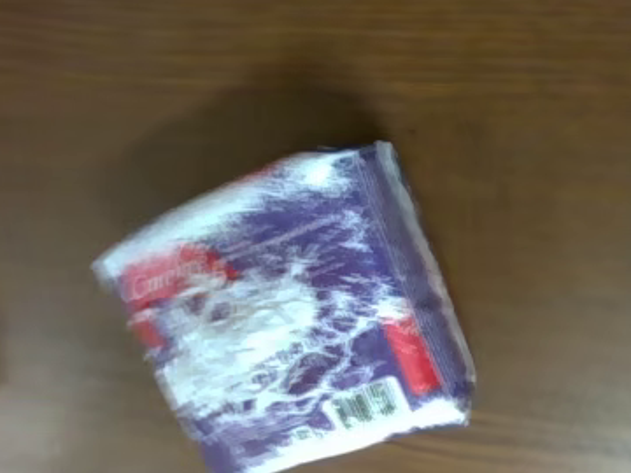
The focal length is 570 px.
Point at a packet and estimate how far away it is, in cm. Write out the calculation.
Position in the image: (279, 286)
Endpoints: (233, 182), (336, 454)
Size in pixels = √((336 - 233)² + (454 - 182)²) = 291 px
Actual size ≈ 11.9 cm
Depth = focal length · actual size / size in pixels = 570 · 11.9 / 291 = 23.3 cm
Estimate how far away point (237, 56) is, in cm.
26.9
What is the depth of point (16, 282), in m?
0.322
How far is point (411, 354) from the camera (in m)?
0.224
